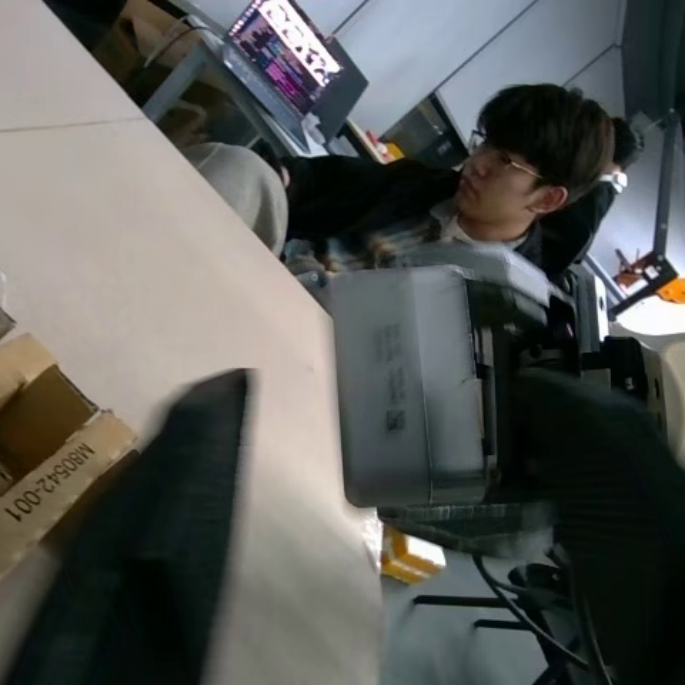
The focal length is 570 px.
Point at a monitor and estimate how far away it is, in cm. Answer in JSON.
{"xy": [274, 34], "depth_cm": 142.7}
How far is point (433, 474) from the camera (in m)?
0.097
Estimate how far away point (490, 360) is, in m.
0.119
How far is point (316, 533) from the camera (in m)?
0.370
